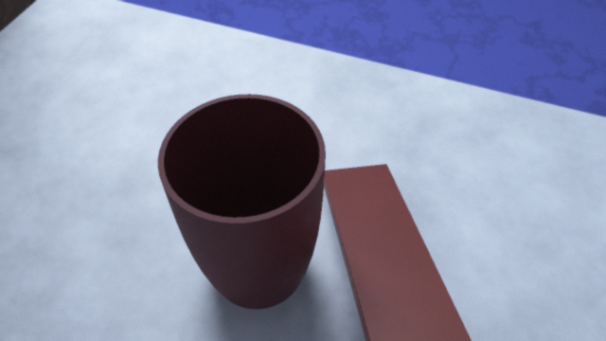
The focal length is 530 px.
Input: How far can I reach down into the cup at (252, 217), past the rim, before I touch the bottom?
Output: around 0.13 meters
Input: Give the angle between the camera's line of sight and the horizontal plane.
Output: around 52°
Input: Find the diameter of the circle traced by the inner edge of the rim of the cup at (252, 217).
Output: around 0.09 meters
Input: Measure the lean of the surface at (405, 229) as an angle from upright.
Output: around 71°
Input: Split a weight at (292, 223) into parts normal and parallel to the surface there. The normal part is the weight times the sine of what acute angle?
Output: around 0°
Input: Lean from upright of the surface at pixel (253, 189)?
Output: around 7°
